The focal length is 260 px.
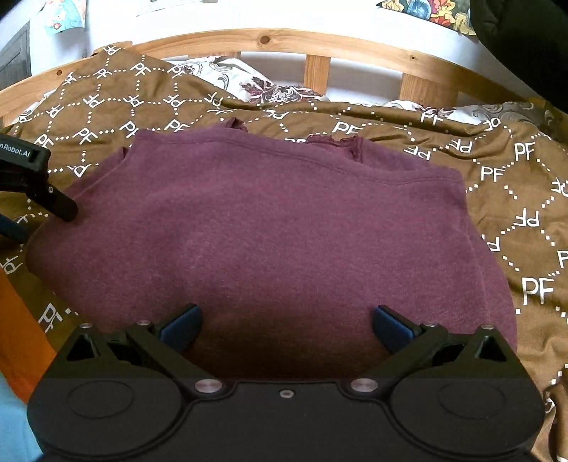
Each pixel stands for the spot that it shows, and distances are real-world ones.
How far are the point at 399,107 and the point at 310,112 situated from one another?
17.9 centimetres

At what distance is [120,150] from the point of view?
0.892 feet

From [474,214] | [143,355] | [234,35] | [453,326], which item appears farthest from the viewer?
[234,35]

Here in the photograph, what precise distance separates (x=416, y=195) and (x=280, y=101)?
12.56 inches

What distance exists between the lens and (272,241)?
0.623 feet

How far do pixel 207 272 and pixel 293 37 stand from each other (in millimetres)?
474

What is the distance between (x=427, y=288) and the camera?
0.16m

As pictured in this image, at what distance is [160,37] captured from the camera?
0.46 m

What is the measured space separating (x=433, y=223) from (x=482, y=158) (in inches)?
6.25

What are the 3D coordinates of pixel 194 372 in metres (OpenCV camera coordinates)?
(-0.024, 0.032, 0.059)

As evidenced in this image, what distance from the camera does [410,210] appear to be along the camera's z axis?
22.1 centimetres

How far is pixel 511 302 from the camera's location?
0.453 ft

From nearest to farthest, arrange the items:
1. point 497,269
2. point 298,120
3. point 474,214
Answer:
1. point 497,269
2. point 474,214
3. point 298,120

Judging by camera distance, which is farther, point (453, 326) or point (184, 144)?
point (184, 144)

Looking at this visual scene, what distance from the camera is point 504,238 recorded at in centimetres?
19.9

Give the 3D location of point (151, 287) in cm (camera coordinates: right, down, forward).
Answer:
(-9.3, 2.9, 16.3)

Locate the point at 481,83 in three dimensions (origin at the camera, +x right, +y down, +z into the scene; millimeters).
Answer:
(383, -318, 343)

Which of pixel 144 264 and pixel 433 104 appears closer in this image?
pixel 144 264

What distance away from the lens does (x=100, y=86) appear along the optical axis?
0.30 metres

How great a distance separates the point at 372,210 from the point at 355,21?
463 mm

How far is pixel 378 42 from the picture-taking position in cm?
36.4

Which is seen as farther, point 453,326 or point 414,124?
point 414,124

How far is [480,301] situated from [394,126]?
0.26m
